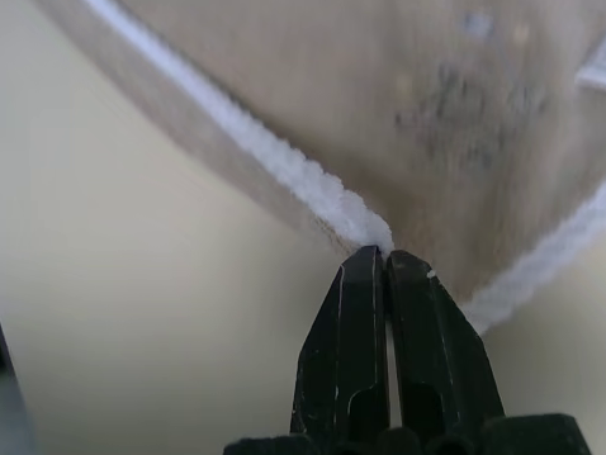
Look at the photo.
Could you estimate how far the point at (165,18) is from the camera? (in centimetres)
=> The point at (165,18) sits about 20.3 centimetres away.
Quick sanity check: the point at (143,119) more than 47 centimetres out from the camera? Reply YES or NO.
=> NO.
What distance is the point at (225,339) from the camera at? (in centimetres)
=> 17.3 centimetres from the camera.
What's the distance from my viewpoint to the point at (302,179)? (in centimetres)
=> About 16.3 centimetres.
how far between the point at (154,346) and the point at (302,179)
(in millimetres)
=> I'd say 80 millimetres.
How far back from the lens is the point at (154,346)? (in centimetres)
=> 17.8 centimetres or so.
